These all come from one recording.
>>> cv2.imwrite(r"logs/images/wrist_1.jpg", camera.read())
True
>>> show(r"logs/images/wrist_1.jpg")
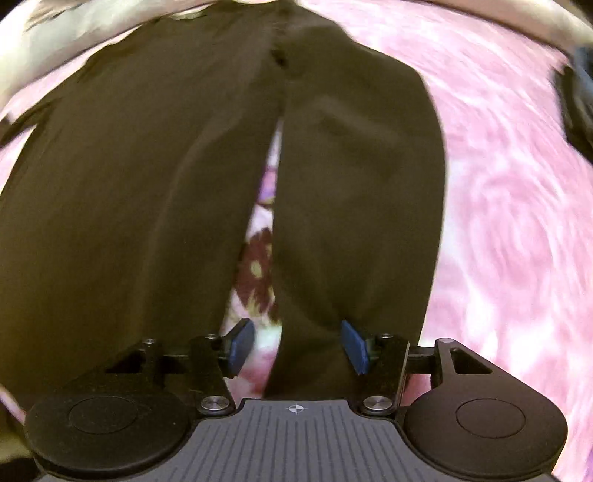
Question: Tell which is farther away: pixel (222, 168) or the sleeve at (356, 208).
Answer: Pixel (222, 168)

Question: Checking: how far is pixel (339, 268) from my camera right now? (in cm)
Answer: 14.5 cm

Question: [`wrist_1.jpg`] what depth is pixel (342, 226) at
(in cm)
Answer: 15.0 cm

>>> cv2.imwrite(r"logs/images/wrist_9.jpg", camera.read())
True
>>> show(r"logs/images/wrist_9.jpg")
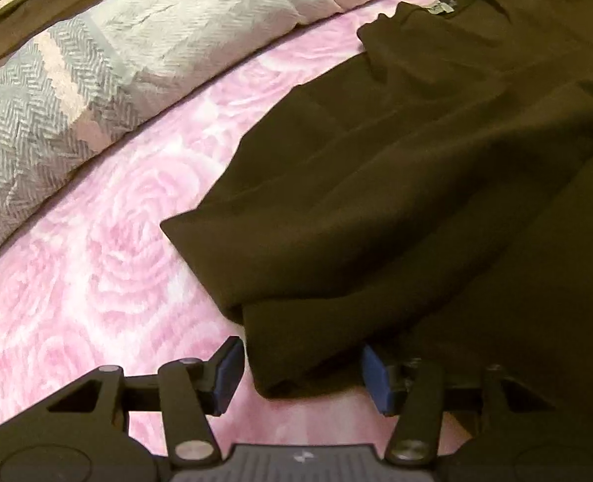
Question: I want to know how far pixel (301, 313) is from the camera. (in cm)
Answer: 16.5 cm

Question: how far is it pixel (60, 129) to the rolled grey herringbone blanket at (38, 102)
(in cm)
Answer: 4.1 cm

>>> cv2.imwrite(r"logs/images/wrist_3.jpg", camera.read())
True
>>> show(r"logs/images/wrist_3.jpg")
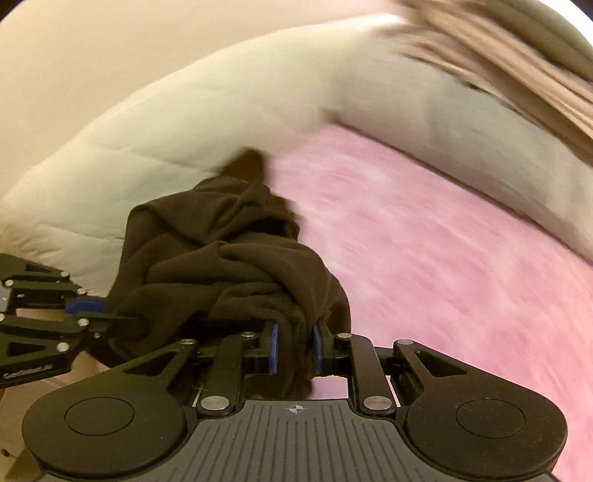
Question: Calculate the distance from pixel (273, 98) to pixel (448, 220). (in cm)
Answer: 40.5 cm

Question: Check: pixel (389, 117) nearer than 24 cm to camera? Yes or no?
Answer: No

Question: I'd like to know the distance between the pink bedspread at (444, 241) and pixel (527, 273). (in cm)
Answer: 15.0 cm

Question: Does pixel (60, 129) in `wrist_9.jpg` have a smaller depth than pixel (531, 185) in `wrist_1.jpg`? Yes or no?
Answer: No

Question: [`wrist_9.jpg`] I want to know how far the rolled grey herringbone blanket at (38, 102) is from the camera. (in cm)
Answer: 26.9 cm

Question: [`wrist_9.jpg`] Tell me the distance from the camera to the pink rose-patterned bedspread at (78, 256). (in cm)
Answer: 26.7 cm

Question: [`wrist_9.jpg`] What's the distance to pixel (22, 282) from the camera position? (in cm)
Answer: 27.7 cm

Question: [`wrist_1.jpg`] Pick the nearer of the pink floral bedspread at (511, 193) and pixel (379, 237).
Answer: Pixel (379, 237)

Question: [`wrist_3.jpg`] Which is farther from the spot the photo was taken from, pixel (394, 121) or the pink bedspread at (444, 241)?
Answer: Pixel (394, 121)

